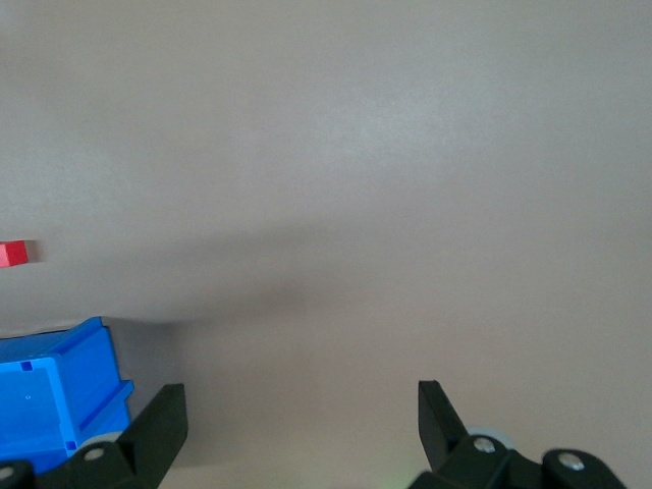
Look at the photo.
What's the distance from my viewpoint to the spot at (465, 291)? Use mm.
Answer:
Approximately 615mm.
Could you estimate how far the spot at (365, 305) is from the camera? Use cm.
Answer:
62.1cm from the camera.
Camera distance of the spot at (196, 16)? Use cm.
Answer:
That's 54.5cm.
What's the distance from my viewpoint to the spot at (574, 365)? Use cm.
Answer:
The depth is 63.6cm.
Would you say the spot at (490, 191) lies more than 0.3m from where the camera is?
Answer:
Yep
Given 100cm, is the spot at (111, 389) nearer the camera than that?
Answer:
Yep
